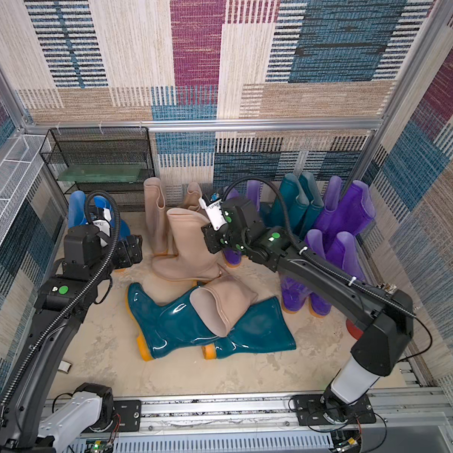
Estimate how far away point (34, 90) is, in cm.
87.4
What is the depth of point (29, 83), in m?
0.856
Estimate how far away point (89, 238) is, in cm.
51.7
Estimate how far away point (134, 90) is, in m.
0.879
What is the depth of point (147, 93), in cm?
88.9
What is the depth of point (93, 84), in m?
0.860
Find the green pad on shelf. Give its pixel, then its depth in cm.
(72, 173), 99.7 cm
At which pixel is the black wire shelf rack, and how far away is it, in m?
(119, 163), 1.112 m
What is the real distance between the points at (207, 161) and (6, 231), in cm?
70.6
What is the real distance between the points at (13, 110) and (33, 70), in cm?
14.4
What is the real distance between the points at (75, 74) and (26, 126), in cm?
24.7
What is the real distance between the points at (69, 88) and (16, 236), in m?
0.491
